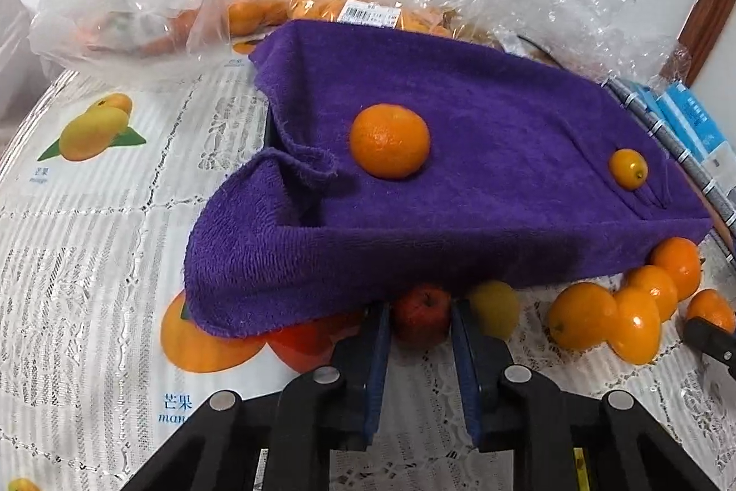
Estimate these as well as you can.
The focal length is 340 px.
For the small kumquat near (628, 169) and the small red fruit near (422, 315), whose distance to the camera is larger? the small kumquat
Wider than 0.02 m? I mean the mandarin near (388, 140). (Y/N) Y.
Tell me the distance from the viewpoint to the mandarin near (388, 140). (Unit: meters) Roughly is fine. Somewhere near 0.16 m.
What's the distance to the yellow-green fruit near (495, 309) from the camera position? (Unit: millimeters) I'd estimate 124 mm.
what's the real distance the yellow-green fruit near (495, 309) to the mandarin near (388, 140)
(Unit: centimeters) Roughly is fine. It comes to 9 cm.
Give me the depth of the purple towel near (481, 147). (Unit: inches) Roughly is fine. About 9 in.
